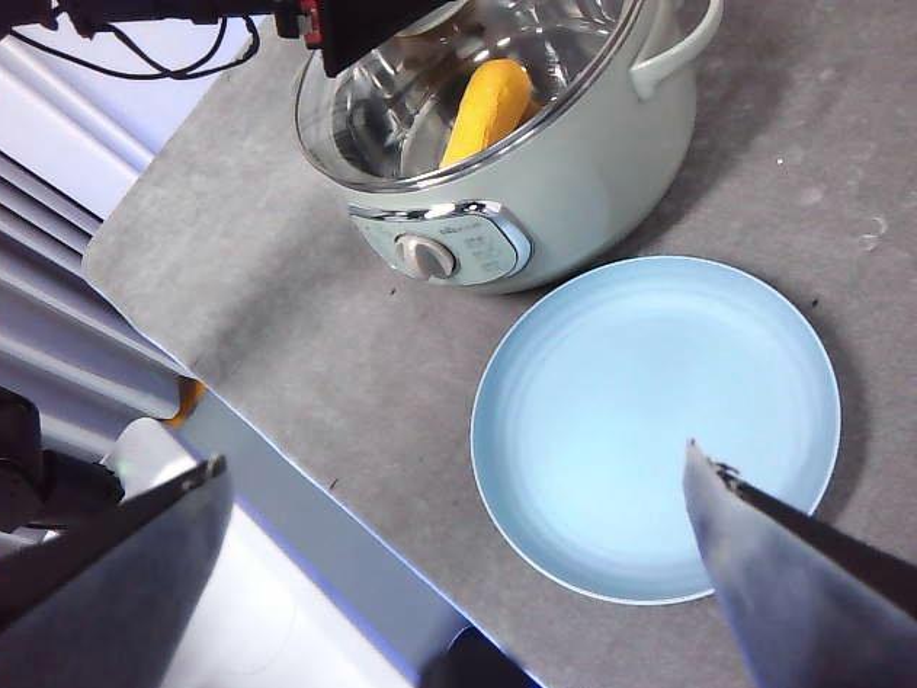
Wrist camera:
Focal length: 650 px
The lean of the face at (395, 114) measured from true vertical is 11°.
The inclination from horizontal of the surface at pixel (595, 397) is 0°.
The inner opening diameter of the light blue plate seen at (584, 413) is 19cm.
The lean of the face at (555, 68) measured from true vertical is 53°.
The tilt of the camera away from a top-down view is 39°.
